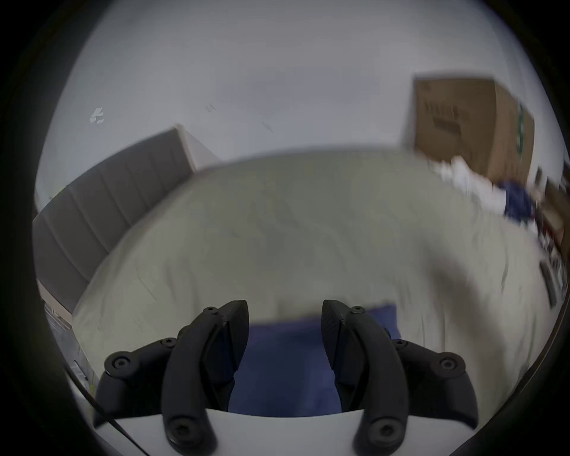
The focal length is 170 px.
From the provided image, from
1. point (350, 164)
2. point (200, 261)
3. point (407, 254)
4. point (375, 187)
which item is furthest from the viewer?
point (350, 164)

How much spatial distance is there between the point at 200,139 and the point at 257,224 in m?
0.940

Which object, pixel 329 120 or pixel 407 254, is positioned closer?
pixel 407 254

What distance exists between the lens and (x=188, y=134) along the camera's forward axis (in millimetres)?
903

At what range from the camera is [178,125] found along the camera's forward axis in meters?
0.855

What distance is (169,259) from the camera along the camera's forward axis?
34.9 cm

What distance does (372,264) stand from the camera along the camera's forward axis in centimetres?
24.3

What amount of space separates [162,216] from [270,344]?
64.5cm

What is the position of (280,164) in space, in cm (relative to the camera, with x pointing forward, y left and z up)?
(72.8, 2.0, 28.9)

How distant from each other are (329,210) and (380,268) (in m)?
0.185

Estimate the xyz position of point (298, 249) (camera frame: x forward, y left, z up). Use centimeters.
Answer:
(30.3, -2.3, -3.8)

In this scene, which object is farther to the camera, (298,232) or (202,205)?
(202,205)

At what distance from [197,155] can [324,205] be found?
103.2 centimetres

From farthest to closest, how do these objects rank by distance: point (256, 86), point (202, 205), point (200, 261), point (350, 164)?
point (256, 86), point (350, 164), point (202, 205), point (200, 261)

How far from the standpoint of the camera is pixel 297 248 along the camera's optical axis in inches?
11.98

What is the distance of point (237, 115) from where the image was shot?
82.6 centimetres

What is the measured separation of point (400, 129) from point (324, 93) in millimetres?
509

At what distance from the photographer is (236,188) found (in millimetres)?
603

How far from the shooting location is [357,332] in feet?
0.217

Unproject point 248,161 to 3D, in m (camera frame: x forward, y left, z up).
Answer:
(0.905, 0.214, 0.384)

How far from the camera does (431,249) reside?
0.230 metres

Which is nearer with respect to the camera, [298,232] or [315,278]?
[315,278]

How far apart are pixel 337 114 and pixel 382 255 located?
873 mm
